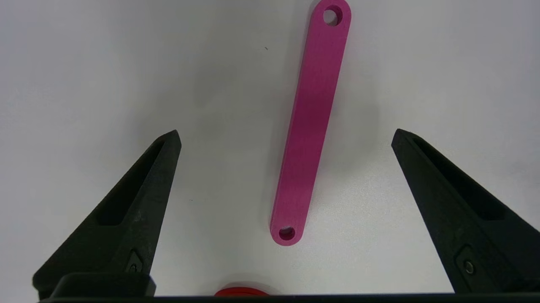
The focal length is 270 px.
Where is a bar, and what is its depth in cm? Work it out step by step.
Position in the image: (310, 126)
Opposite edges: (291, 118), (327, 126)
Apparent size = √((327 - 291)² + (126 - 118)²) = 37 px
Actual size ≈ 1.9 cm
Distance from the camera = focal length × actual size / apparent size = 270 × 1.9 / 37 = 13.9 cm
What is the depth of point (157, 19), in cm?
13.1
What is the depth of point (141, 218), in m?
0.080
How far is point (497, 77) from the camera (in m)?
0.144
